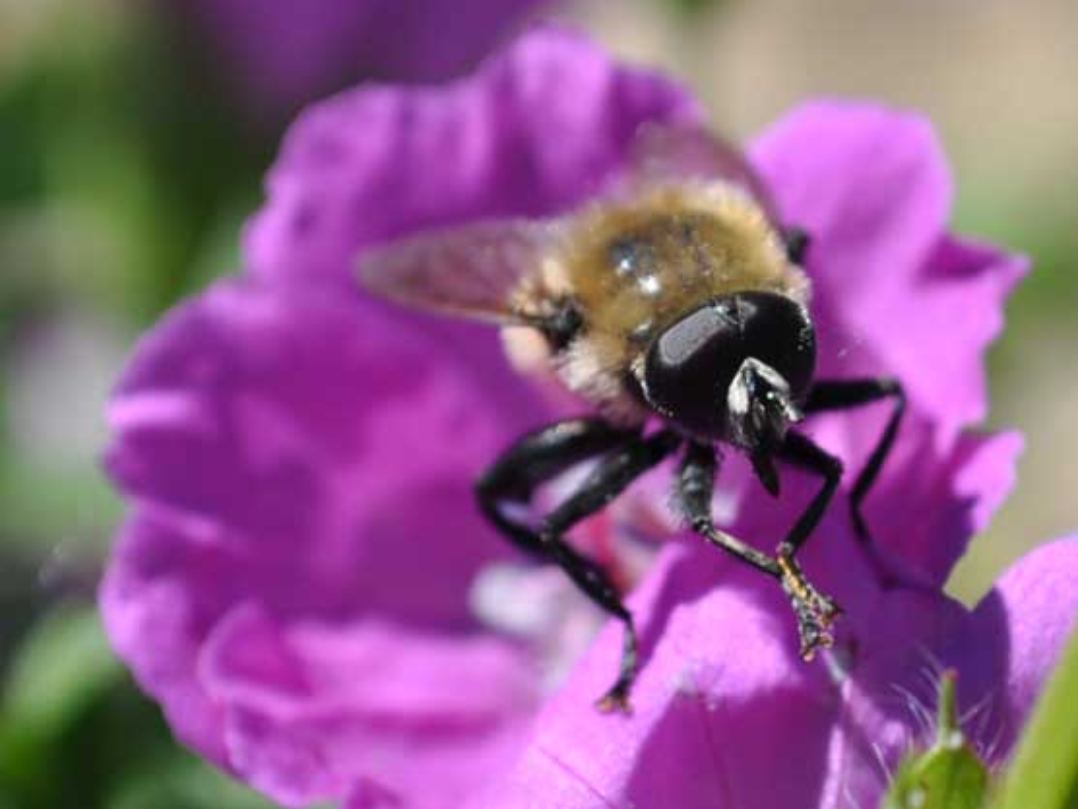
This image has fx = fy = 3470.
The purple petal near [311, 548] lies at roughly 3.7 inches from the camera.
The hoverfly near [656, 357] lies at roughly 3.1 inches from the camera.
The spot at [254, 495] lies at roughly 3.7 inches from the camera.
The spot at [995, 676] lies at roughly 3.0 inches from the camera.
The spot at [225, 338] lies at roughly 3.7 inches from the camera.
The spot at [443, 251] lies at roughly 3.4 inches from the camera.
